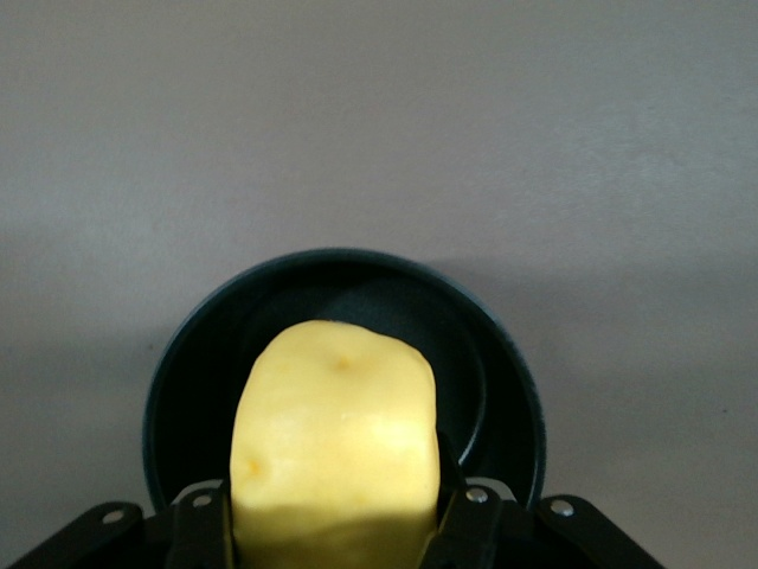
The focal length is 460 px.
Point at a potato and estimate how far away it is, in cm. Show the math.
Location: (335, 462)
Opposite edges: (232, 444), (436, 444)
Size in pixels = 436 − 232 = 204 px
Physical size ≈ 5.1 cm
Depth = focal length × physical size / size in pixels = 460 × 5.1 / 204 = 11.5 cm
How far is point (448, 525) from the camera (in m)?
0.097
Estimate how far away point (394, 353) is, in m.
0.129
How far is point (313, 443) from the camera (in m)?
0.108
